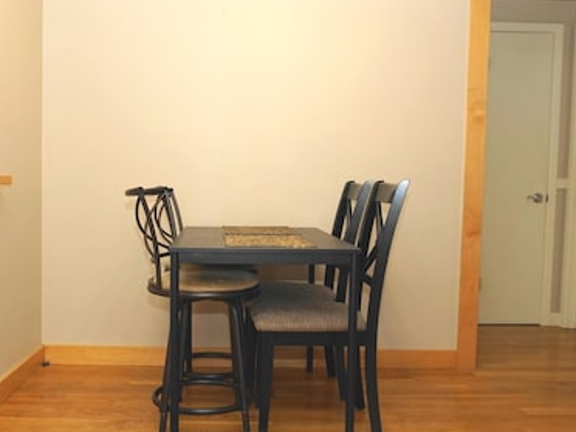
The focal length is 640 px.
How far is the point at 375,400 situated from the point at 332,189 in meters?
1.23

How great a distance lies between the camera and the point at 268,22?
3269 mm

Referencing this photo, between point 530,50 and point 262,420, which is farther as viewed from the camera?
point 530,50

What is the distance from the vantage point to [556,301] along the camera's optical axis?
4.59 metres

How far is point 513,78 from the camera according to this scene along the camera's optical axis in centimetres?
450

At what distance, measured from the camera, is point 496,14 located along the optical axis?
4.46 m

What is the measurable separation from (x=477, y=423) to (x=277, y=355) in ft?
3.64

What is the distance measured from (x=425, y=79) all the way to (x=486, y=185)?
142 cm

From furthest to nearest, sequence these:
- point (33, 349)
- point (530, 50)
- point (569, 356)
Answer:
point (530, 50) > point (569, 356) > point (33, 349)

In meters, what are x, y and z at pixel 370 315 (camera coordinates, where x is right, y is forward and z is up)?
(0.31, 2.43, -0.38)

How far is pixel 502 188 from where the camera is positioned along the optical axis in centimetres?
453

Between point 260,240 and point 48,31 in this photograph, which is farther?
point 48,31

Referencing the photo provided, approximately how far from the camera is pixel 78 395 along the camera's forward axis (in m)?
2.77

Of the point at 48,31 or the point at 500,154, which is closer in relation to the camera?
the point at 48,31

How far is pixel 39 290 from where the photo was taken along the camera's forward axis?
319 cm

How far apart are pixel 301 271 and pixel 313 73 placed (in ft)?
3.35

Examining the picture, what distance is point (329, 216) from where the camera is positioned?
333cm

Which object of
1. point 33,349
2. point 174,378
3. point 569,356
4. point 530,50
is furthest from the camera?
point 530,50

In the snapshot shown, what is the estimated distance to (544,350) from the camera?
3.88 m

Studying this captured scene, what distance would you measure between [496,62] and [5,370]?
363cm

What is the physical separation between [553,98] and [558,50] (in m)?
0.32

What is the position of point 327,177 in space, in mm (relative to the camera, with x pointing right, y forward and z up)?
(200, 3324, 198)

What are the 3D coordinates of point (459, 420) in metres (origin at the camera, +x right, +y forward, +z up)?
(0.70, 2.66, -0.85)
